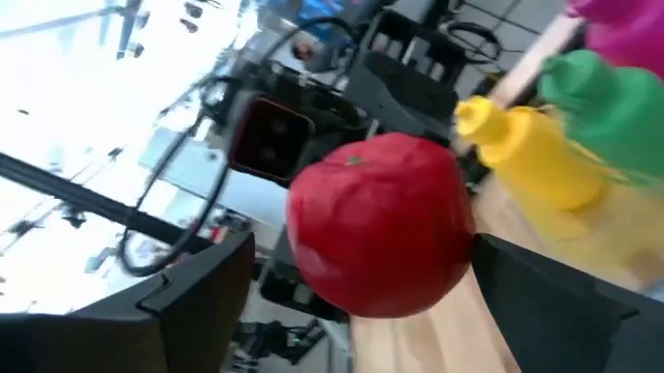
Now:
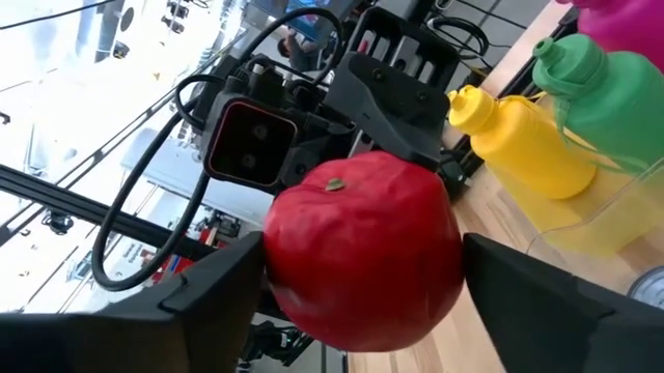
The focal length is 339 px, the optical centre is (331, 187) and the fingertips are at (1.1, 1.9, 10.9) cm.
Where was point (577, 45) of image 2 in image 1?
[584, 61]
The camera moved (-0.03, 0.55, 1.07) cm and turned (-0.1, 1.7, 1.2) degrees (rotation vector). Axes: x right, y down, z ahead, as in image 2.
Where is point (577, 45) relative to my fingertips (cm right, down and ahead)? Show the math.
In image 1: (584, 61)
Lens distortion: small
Corrected for the turn = (584, 61) rotated by (0.1, -1.7, -1.2) degrees = (566, 58)
Disparity in y = 58 - 45 = 13 px
Pixels from centre = 58 - 187 = -129 px
Depth = (focal length · move down - pixels from centre · move ahead) / disparity = (339 · 0.55 - (-129) · 1.07) / 13 = (186.45 - (-138.03)) / 13 = 324.48 / 13 = 25.0 cm
Right of the camera ≈ 18.4 cm
Down from the camera ≈ -10.6 cm
Offset = (right, down, depth) - fingertips = (18.4, -10.6, 25.0) - (1.1, 1.9, 10.9) = (17.3, -12.5, 14.1) cm
Between the fingers? no
